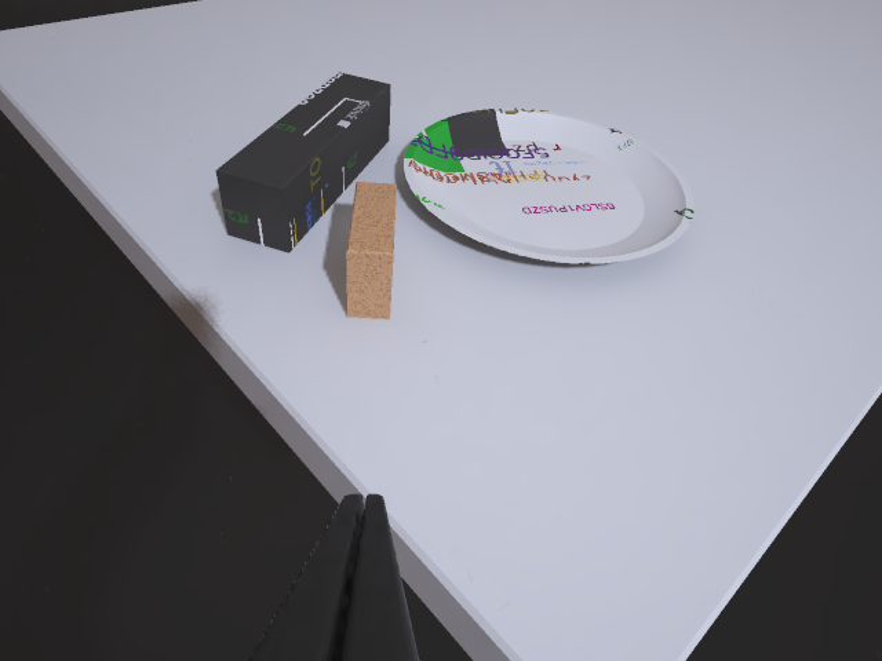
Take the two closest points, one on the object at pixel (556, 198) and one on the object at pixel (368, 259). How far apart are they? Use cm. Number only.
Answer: 2.2
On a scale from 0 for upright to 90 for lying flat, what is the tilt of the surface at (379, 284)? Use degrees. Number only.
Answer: 0
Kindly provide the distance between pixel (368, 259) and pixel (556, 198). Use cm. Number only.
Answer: 14.7
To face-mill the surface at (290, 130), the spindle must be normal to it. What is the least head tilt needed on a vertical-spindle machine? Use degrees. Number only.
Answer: 0
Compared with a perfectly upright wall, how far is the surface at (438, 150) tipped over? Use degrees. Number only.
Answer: 65
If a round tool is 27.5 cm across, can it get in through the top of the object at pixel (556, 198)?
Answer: no
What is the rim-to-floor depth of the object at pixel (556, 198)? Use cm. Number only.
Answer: 1.0
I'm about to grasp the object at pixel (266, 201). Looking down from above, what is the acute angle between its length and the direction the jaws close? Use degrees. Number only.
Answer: 71
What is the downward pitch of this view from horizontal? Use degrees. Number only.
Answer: 44
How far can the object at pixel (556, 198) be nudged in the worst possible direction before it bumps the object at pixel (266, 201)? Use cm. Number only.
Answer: 2.1
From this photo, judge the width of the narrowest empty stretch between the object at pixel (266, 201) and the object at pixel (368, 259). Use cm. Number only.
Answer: 2.6
